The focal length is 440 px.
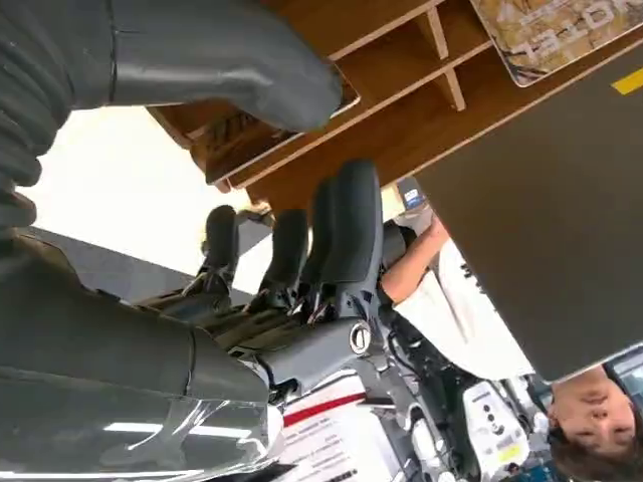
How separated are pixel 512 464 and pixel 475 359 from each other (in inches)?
42.32

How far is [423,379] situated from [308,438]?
17.488ft

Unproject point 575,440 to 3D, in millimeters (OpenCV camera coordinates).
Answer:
(531, 418, 885)

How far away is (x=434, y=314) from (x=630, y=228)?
0.860 meters

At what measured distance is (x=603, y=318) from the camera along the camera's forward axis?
0.749ft

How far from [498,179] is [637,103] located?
0.099 m

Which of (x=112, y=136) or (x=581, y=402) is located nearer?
(x=112, y=136)

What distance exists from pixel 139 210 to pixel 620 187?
359mm

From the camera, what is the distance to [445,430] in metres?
1.915

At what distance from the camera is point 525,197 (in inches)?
10.84

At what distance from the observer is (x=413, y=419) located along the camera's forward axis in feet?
6.149

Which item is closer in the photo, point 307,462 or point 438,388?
point 438,388

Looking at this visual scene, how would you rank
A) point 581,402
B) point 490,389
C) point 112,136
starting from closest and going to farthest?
point 112,136 → point 581,402 → point 490,389

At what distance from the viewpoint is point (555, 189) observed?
10.62 inches

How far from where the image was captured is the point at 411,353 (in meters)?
2.035

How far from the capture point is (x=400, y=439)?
6.808m

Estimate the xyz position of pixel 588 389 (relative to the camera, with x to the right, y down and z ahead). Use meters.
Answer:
(0.553, 0.307, 0.876)

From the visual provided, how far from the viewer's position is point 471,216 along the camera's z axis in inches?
11.20

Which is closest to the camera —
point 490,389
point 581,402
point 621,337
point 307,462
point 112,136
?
point 621,337

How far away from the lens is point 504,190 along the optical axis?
28.3cm

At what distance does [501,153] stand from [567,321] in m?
0.122

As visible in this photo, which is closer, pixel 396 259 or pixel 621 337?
pixel 621 337

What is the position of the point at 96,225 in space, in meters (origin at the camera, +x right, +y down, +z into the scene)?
(-0.190, -0.013, 0.373)
